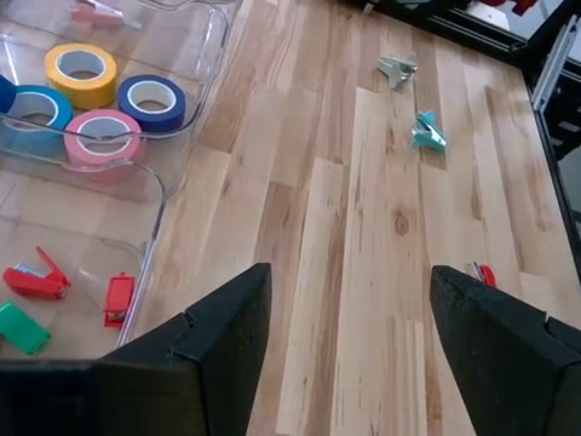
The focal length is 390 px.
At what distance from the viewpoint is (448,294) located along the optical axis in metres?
0.09

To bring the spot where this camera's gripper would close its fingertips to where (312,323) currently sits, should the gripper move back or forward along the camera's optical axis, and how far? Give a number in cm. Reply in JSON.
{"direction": "forward", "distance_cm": 24.5}

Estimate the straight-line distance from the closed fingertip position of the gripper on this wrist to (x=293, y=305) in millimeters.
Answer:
257

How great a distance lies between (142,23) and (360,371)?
0.46 meters

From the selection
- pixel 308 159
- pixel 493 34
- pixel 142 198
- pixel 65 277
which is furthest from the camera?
pixel 493 34

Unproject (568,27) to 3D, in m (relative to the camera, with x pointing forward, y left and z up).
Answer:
(0.615, -0.461, 0.317)

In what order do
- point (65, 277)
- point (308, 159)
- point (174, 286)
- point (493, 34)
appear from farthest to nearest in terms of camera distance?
point (493, 34) → point (308, 159) → point (174, 286) → point (65, 277)

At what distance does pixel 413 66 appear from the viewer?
55.9 cm

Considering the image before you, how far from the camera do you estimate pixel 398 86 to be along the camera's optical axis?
0.56 m

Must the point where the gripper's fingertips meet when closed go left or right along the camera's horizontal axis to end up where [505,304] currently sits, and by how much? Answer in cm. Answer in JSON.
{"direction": "right", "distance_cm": 2.6}

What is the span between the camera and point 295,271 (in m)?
0.38

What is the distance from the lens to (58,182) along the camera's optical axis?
0.36m

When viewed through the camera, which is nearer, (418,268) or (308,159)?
(418,268)

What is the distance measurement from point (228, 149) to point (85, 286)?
0.19 m

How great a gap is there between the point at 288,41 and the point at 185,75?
0.17 meters

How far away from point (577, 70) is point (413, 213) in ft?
1.93

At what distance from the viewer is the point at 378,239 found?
1.374ft

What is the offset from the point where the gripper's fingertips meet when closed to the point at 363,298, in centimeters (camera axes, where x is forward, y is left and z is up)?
(27.1, -5.4, -5.9)

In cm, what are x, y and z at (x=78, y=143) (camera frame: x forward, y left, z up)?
(34.8, 18.1, 6.4)

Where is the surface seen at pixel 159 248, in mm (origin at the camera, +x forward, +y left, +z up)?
(352, 114, -27)

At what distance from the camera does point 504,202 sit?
1.652 feet

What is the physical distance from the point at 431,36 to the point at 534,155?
0.885ft

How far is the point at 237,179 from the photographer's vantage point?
40.9 centimetres

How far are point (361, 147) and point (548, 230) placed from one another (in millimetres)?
280

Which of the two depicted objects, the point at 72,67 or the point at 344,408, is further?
the point at 72,67

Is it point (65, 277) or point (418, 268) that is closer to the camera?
point (65, 277)

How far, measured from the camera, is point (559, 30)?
2.065 feet
